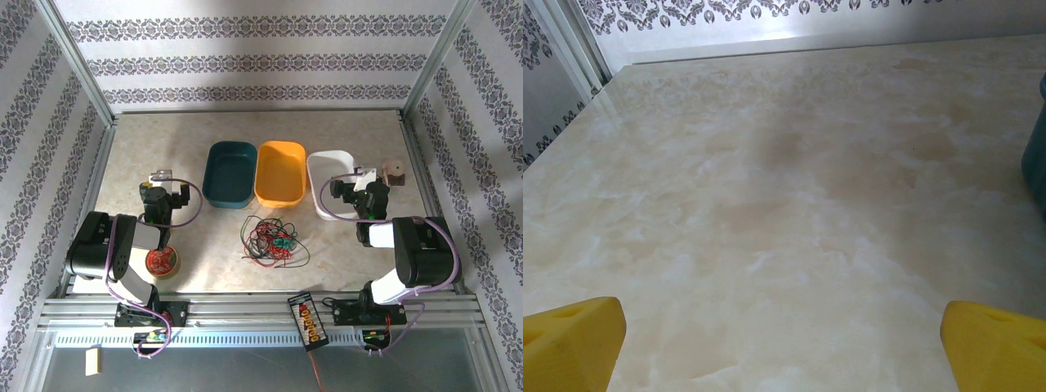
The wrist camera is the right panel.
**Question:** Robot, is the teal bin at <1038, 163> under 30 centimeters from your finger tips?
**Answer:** Yep.

